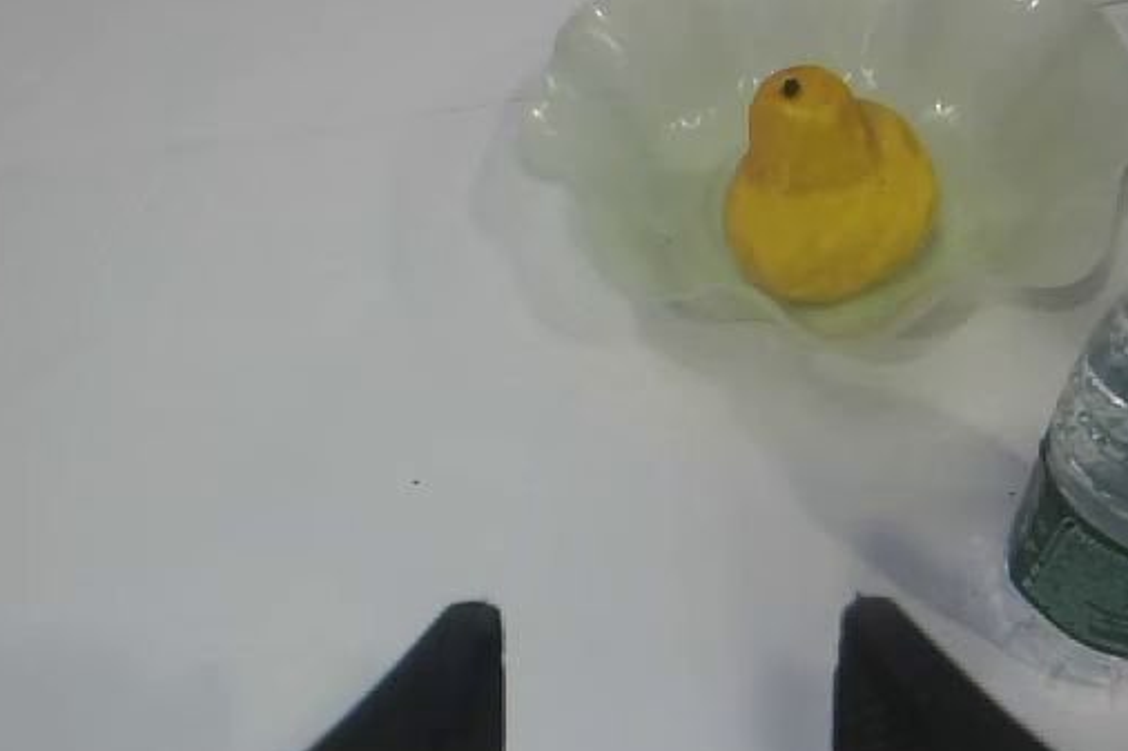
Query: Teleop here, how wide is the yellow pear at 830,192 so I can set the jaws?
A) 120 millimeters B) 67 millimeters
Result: B
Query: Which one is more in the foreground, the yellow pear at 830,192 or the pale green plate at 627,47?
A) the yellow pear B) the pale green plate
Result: A
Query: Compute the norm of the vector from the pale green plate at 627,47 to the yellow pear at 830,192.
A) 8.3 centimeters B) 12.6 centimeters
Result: B
